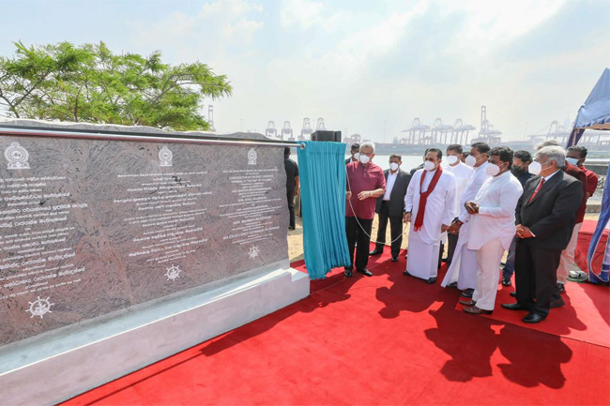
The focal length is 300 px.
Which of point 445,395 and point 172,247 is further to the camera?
point 172,247

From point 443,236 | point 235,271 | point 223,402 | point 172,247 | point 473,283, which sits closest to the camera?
point 223,402

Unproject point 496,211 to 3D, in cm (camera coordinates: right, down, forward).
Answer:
(169, 7, 261)

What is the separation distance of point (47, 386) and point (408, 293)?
311 centimetres

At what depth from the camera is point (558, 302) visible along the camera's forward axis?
3.01 m

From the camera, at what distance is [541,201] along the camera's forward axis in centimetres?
255

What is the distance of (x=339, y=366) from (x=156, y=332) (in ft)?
4.30

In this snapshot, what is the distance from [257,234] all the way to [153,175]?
3.58 feet

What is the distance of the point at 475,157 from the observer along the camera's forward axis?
3268mm

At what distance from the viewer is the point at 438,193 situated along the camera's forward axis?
358 cm

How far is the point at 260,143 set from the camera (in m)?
2.71

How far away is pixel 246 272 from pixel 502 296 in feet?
9.21

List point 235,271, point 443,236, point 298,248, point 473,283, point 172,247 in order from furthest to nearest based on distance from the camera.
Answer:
point 298,248
point 443,236
point 473,283
point 235,271
point 172,247

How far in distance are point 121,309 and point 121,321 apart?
0.07m

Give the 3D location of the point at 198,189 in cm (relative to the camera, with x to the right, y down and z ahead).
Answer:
(-85, -10, 236)

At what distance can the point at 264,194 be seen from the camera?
2854mm

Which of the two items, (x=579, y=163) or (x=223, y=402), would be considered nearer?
(x=223, y=402)

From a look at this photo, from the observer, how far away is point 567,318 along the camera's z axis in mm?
2775

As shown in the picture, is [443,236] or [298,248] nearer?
[443,236]

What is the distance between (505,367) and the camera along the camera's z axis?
2088mm

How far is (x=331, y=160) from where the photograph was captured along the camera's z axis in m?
3.34

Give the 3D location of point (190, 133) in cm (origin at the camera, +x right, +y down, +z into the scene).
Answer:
(-89, -54, 232)

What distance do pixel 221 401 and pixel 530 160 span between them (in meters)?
3.40
